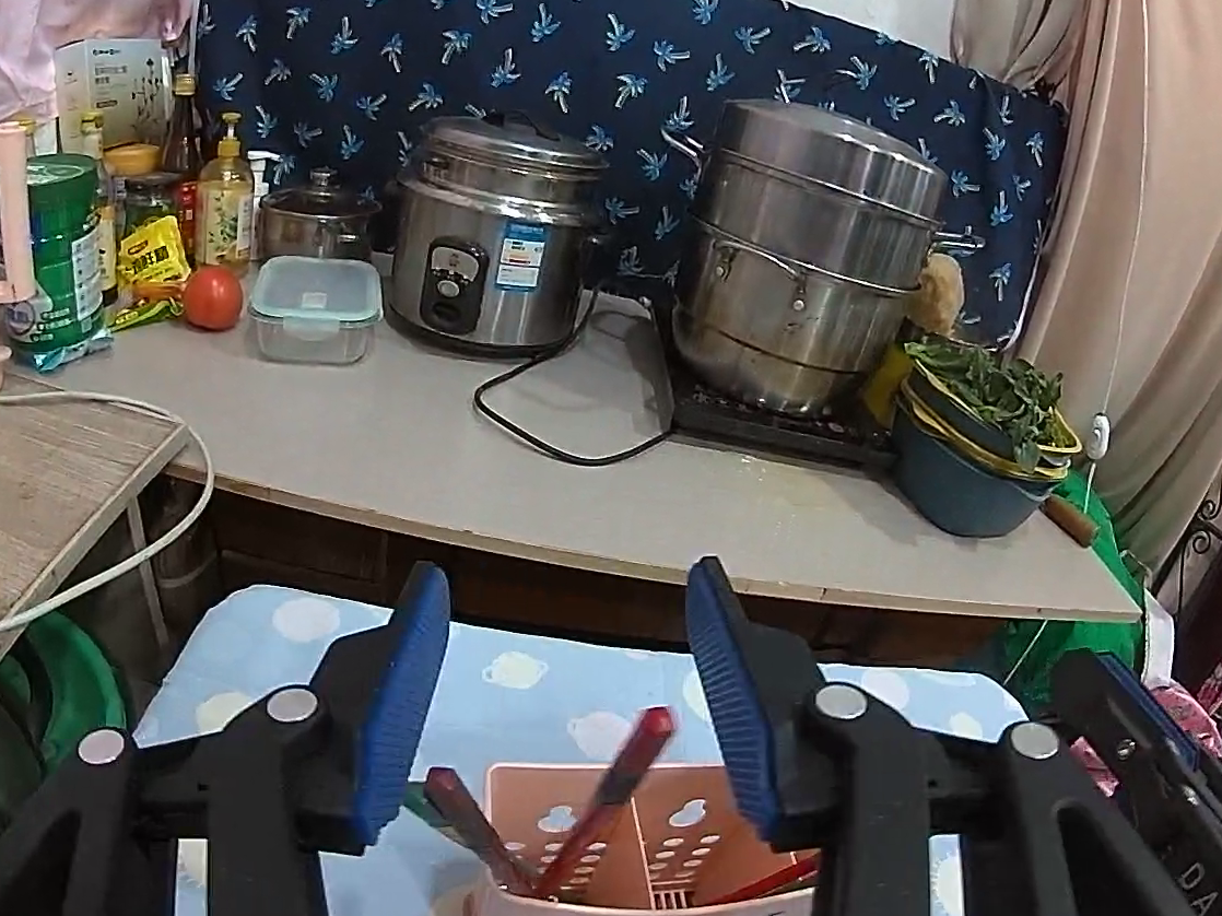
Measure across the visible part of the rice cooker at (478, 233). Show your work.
Real size ≈ 22.4 cm
Endpoints: (399, 225), (591, 245)
Size in pixels = √((591 − 399)² + (245 − 225)²) = 193 px
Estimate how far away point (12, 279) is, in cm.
40.9
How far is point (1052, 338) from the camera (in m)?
0.882
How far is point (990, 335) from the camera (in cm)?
89.8
